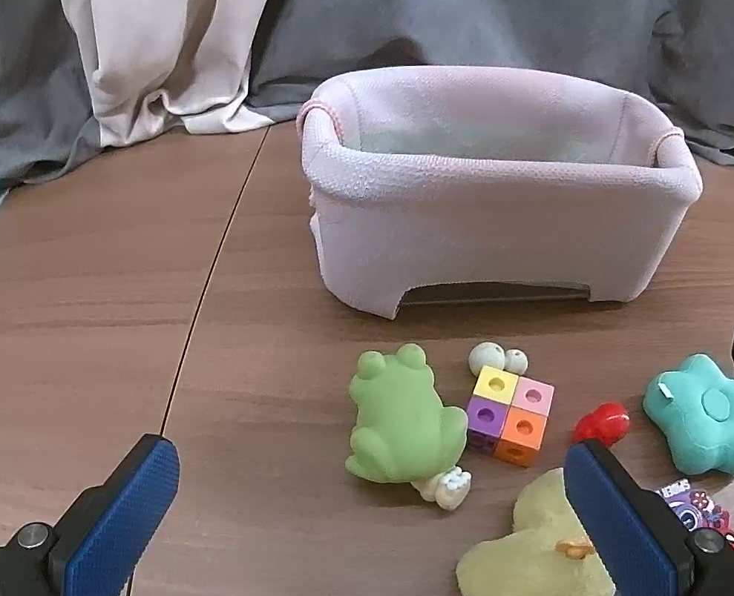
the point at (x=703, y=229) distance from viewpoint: 0.350 metres
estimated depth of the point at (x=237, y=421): 0.230 metres
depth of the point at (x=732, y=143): 0.446 metres
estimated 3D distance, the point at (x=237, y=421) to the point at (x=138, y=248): 0.199 metres
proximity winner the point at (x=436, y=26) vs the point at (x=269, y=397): the point at (x=269, y=397)
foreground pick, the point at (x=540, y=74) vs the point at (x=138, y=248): the point at (x=540, y=74)
